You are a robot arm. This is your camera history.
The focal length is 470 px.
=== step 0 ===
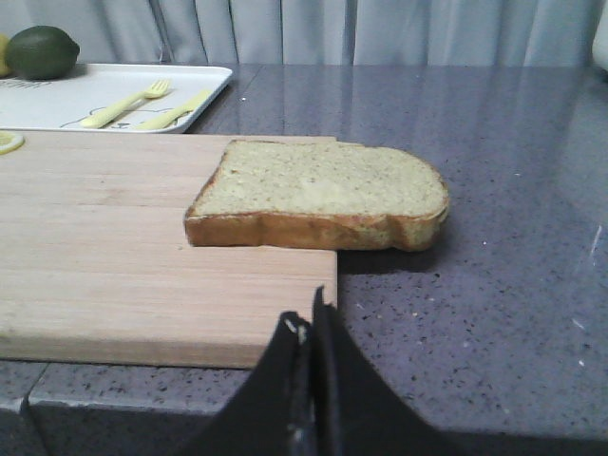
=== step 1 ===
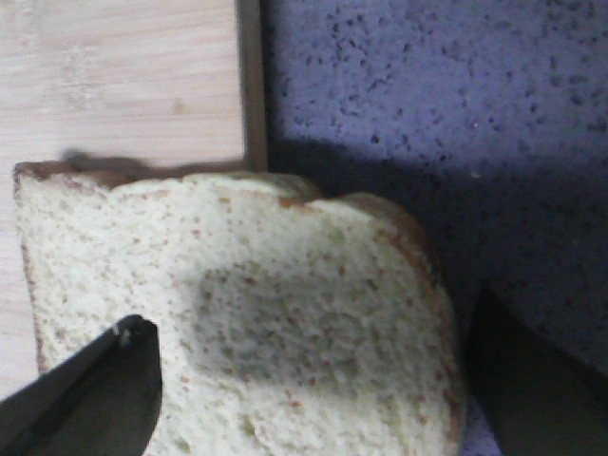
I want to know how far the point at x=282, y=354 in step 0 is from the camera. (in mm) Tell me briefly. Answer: 90 millimetres, roughly.
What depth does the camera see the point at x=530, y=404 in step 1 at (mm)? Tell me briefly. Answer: Roughly 87 millimetres.
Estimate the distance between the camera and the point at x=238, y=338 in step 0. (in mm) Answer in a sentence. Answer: Its depth is about 191 millimetres.
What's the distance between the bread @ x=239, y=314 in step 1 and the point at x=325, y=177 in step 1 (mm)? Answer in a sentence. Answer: The distance is about 53 millimetres.
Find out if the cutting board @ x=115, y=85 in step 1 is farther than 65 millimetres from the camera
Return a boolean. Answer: true
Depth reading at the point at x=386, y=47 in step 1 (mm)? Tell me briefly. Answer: About 143 millimetres.
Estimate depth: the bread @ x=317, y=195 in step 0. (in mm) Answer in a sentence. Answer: I'd say 264 millimetres.
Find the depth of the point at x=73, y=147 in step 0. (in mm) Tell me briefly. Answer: Maybe 376 millimetres.
